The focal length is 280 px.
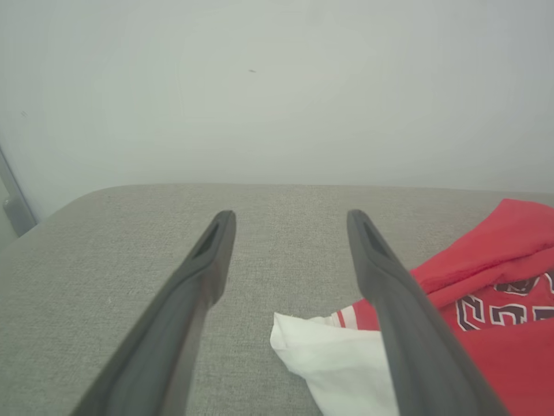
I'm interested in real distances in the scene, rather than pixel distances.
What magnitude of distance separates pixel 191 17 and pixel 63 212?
0.382 meters

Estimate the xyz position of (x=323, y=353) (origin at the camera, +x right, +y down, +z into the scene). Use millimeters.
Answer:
(30, 95, 185)

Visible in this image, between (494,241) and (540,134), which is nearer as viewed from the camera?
(494,241)

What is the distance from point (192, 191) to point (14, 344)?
10.49 inches

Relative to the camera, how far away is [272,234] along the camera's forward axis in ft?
1.095

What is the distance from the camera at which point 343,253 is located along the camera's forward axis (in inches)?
11.75

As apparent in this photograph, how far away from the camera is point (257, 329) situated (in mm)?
229

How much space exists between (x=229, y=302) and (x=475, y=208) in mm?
352

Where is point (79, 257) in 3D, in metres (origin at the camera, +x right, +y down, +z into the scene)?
(-0.214, 0.054, 0.322)

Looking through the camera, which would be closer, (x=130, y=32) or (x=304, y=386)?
(x=304, y=386)

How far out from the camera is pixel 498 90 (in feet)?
1.630

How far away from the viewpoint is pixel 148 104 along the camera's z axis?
0.580 m

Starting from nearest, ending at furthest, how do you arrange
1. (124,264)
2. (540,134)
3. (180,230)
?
1. (124,264)
2. (180,230)
3. (540,134)

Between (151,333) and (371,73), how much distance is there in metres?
0.561

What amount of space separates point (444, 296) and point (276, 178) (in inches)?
17.78

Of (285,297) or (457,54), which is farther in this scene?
(457,54)

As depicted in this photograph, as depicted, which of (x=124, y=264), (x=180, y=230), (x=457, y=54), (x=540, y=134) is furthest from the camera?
(x=540, y=134)

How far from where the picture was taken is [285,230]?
1.113 feet

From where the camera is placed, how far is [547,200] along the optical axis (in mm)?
397

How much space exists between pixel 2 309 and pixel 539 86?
33.66 inches

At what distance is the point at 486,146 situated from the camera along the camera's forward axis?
55.3cm

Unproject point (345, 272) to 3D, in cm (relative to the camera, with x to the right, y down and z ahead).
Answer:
(6.7, 6.3, 27.5)

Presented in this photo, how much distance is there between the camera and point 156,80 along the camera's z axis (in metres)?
0.553
